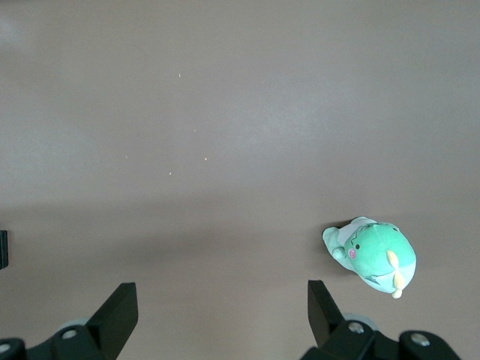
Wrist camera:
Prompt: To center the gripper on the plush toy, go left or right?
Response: right

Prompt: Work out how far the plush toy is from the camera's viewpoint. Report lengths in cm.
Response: 45.3 centimeters

